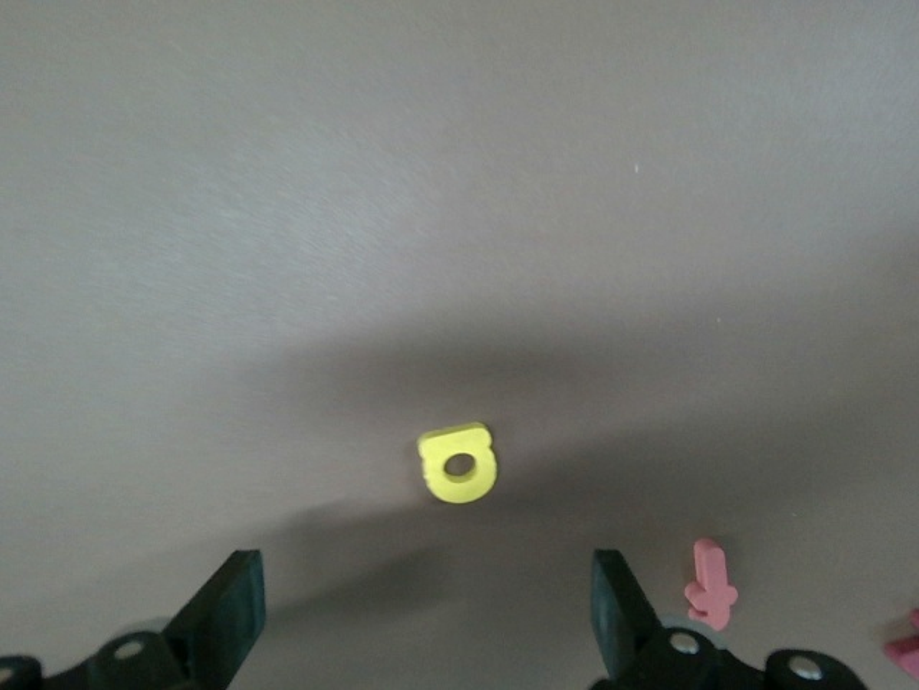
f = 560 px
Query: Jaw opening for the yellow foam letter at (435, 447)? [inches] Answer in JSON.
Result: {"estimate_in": 1.0}
